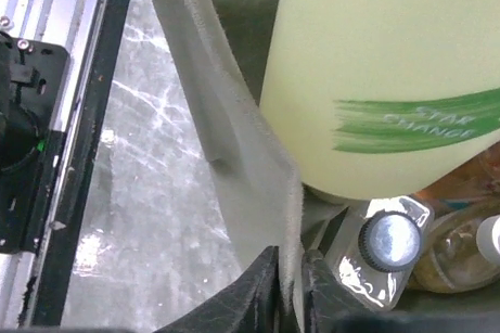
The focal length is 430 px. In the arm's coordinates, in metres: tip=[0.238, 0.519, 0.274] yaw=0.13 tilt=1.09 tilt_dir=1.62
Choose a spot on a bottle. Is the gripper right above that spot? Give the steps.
Bottle: pixel (477, 244)
Spot straight below the gripper: (263, 277)
Offset right in the image: about 0.125 m
Offset up in the image: about 0.017 m
Image right, in the arm's axes = (cos(yaw), sin(yaw)) = (cos(0.13), sin(0.13)) = (0.992, 0.130)
Image up, in the arm's axes = (-sin(yaw), cos(yaw)) = (-0.130, 0.992)
Move = offset right * image right + offset up * image up = 0.125 * (0.992, 0.130) + 0.017 * (-0.130, 0.992) = (0.122, 0.033) m
New position = tip + move = (0.238, 0.519) + (0.122, 0.033) = (0.360, 0.552) m
Distance to move = sqrt(0.122^2 + 0.033^2) = 0.126 m
Lined up (within 0.02 m)? 0.126 >= 0.02, so no
